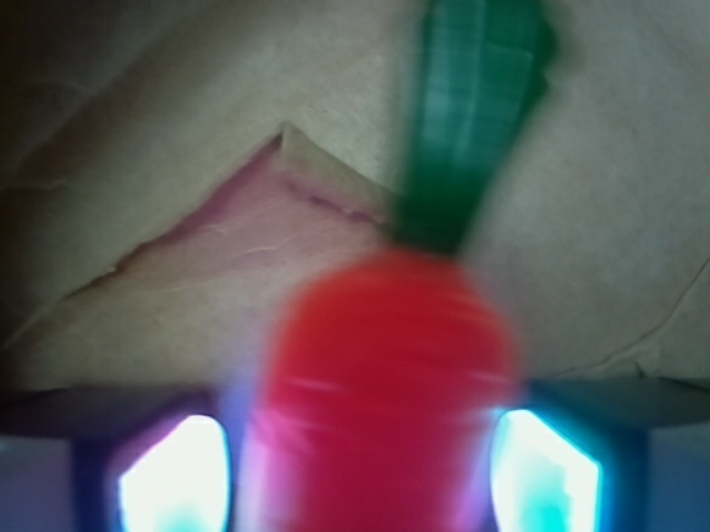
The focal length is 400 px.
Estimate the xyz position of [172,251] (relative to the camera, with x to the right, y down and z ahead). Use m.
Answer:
(-0.035, -0.003, 0.076)

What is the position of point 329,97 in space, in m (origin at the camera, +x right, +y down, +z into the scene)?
(-0.005, -0.032, 0.075)

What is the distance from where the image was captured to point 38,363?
0.08 meters

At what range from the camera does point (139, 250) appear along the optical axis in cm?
7.6

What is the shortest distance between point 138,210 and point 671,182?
0.326 feet

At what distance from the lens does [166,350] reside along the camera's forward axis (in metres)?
0.08

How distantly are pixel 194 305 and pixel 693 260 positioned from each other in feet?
0.30

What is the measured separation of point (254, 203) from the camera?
7.6 cm

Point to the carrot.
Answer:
(384, 400)

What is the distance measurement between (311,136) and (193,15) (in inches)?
1.30

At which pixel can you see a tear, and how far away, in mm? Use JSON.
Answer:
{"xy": [276, 205], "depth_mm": 76}

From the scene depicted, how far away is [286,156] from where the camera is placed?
0.08 meters

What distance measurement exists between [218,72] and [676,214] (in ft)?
0.29

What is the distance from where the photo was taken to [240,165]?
76 mm

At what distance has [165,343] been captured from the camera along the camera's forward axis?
0.08 m

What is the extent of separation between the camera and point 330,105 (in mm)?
75
